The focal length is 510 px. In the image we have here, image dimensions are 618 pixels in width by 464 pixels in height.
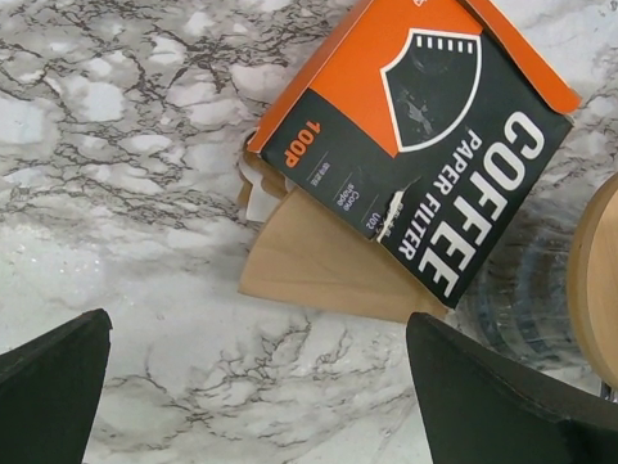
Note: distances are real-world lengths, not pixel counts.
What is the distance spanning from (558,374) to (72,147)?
0.343m

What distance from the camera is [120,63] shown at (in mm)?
266

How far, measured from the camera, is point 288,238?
25.8cm

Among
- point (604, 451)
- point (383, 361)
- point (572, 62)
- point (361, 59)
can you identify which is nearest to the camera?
point (604, 451)

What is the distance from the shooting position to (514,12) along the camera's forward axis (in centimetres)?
34.9

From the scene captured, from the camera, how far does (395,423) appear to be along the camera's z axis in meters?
0.312

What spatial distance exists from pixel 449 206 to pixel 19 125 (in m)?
0.224

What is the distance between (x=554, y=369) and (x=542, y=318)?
0.342 feet

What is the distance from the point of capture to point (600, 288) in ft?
0.747

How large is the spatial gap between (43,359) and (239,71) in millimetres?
220

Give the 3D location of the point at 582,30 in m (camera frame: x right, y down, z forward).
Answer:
(0.190, -0.140, 0.367)

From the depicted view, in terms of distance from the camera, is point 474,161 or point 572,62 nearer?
point 474,161

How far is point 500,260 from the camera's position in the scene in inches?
11.78

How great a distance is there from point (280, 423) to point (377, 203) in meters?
0.141

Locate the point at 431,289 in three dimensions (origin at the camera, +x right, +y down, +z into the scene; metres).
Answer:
(0.062, 0.030, 0.259)

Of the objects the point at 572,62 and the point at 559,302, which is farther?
the point at 572,62

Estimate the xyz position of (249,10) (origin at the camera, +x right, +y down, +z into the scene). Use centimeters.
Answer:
(-3.4, -12.5, 29.0)

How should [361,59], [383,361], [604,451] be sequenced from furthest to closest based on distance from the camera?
[383,361], [361,59], [604,451]

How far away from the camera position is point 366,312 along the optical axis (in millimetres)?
273

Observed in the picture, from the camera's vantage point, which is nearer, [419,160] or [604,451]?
[604,451]

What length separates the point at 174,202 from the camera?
0.273 metres

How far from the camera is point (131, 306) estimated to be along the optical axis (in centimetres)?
26.4

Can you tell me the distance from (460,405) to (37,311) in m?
0.223
